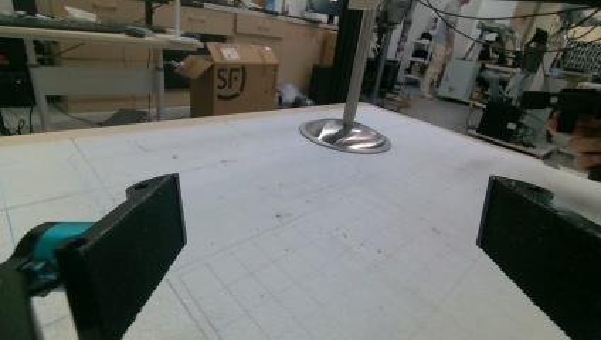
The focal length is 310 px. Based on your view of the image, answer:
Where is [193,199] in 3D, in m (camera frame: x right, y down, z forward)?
(-0.097, 0.026, 0.277)

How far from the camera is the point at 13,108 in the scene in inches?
75.48

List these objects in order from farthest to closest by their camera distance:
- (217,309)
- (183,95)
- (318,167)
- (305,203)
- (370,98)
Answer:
(370,98) > (183,95) > (318,167) > (305,203) > (217,309)

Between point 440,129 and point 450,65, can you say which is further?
point 450,65

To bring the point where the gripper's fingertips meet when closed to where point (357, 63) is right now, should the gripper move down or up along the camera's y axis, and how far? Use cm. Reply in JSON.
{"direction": "up", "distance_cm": 16.5}

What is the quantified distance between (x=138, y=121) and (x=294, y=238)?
2.159 meters

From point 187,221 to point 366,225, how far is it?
15.3 centimetres

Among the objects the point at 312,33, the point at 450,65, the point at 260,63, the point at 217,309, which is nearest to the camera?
the point at 217,309

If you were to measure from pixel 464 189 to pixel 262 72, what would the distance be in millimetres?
1817

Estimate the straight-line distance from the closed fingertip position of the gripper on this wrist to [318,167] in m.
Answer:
0.266

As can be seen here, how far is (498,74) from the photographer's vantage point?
14.978ft

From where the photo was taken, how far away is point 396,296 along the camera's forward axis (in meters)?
0.206

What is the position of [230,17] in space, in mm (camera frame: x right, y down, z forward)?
(-600, -1300, 2612)

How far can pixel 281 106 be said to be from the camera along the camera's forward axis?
2.661 m

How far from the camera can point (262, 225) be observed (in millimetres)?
256

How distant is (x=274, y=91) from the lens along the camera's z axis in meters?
2.160

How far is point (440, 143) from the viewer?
0.548 metres

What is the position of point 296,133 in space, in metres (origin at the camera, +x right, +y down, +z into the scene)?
(-0.006, -0.057, 0.482)

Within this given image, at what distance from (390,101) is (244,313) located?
4.083 meters

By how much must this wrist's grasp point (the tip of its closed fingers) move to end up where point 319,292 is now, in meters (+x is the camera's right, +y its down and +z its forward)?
(0.003, 0.073, 0.087)

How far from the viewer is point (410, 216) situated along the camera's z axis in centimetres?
30.5

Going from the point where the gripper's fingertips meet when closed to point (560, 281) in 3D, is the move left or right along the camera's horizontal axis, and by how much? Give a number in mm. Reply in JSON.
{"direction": "right", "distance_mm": 48}

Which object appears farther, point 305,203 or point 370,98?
point 370,98

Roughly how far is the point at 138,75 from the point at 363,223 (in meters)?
1.925

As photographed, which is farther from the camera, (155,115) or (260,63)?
(155,115)

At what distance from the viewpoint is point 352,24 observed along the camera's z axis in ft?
7.188

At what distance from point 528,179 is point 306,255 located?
0.400 meters
